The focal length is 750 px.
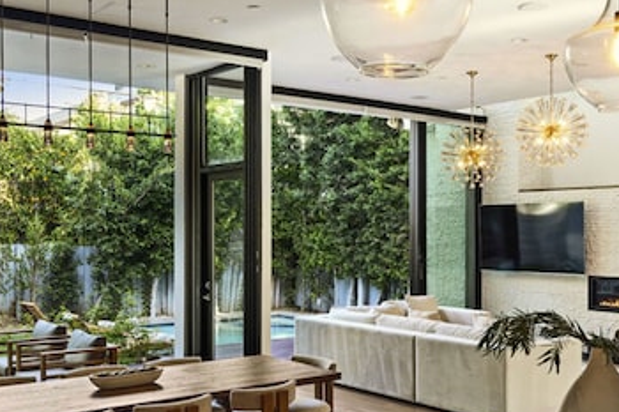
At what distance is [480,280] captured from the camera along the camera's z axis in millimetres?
10472

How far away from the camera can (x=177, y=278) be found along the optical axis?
7572 millimetres

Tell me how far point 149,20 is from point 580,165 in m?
5.90

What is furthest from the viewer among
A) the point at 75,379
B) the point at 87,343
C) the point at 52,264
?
the point at 52,264

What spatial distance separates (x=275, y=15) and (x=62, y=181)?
223 inches

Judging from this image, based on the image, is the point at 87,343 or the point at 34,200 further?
the point at 34,200

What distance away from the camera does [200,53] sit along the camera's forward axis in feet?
21.1

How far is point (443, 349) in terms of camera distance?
20.7 ft

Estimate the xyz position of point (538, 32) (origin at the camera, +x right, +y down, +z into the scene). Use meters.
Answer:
(1.89, -1.43, 6.25)

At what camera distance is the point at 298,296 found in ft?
44.5

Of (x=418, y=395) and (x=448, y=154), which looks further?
(x=448, y=154)

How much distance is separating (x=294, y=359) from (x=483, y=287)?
235 inches

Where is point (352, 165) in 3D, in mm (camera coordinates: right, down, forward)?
(770, -722, 13425)

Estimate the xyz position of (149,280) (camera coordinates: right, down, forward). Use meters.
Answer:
(-2.34, 1.09, 10.97)

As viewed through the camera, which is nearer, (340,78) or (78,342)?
(78,342)

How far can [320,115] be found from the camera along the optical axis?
13.7 meters

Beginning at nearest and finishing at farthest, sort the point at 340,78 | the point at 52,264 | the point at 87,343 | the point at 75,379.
the point at 75,379 → the point at 87,343 → the point at 340,78 → the point at 52,264

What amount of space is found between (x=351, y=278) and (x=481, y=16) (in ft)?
25.8

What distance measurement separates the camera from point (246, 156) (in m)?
6.83

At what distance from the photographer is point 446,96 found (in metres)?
9.15

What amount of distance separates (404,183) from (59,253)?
5.90 metres

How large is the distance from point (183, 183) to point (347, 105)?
2432 mm

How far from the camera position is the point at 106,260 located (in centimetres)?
1076
